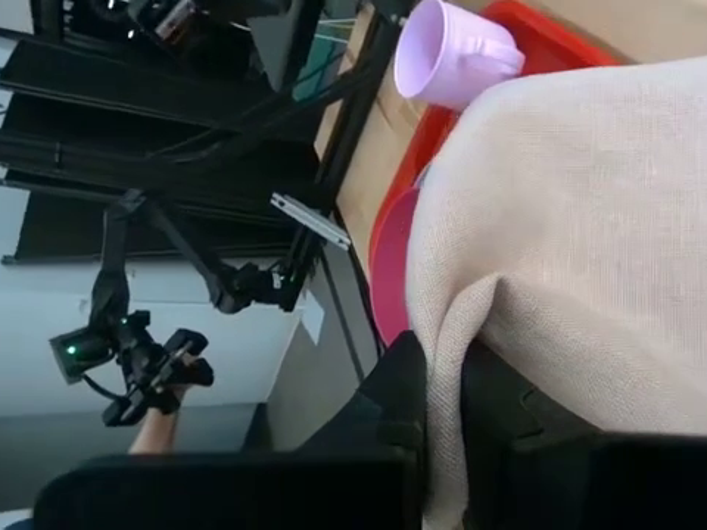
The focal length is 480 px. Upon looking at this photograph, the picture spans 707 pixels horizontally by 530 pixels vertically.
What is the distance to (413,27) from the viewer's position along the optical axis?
1.460 ft

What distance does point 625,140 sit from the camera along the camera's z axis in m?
0.13

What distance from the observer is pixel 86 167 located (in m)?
0.69

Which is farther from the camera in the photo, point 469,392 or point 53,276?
point 53,276

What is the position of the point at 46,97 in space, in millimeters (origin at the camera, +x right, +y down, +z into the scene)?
(-1626, -888, 2628)

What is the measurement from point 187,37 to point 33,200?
3.24 metres

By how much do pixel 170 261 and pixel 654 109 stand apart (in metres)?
3.41

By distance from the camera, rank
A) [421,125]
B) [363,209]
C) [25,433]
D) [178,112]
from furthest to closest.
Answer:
1. [25,433]
2. [178,112]
3. [363,209]
4. [421,125]

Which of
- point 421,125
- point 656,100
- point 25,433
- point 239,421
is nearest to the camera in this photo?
point 656,100

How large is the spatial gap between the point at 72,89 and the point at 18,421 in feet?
7.92

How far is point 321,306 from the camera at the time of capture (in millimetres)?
3395

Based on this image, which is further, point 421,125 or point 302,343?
point 302,343

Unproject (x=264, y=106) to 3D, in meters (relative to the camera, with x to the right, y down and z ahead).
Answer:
(-0.140, -0.252, 0.771)

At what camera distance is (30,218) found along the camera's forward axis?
307.2 centimetres

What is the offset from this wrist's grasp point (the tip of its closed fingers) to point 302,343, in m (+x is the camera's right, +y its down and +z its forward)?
(-0.397, 0.581, 3.561)

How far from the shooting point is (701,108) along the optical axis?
0.412ft

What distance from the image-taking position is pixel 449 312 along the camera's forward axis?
3.92 inches

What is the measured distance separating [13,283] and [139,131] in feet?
4.08

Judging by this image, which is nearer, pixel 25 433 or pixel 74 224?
pixel 74 224

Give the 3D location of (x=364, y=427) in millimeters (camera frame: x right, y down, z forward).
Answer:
(2, 21, 62)

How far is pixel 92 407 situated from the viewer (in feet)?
11.97

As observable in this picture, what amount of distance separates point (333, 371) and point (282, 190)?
2425 mm

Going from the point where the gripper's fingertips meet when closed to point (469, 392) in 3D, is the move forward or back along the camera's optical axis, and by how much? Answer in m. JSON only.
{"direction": "back", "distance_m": 0.035}

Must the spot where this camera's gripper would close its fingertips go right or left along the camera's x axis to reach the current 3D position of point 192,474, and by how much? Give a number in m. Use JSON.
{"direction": "left", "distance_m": 0.030}

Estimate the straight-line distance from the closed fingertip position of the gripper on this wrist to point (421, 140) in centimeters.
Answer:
47.6

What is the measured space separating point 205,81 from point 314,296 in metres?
1.63

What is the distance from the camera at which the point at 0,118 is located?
301.7 cm
